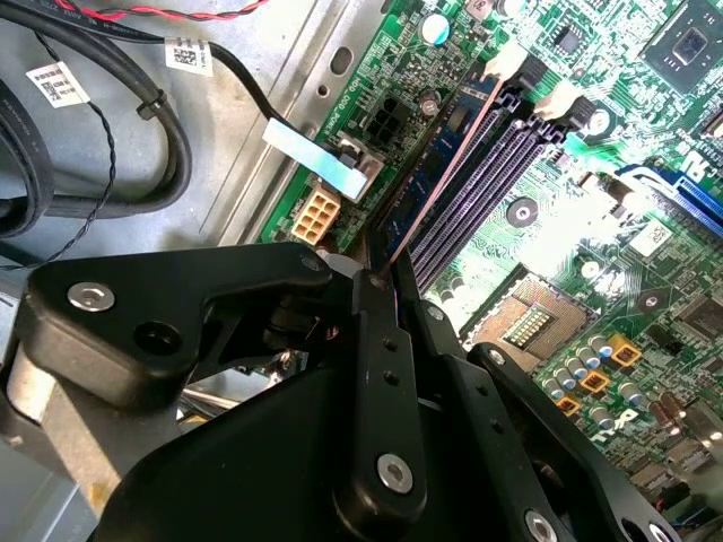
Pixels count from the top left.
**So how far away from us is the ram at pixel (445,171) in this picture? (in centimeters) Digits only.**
13.1

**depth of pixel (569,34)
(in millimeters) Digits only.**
141

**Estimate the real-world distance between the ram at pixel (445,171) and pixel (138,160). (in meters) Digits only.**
0.119

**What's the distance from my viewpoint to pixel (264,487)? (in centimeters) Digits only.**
6.0

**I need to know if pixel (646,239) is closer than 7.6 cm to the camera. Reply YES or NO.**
NO.

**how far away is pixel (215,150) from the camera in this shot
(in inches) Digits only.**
6.7

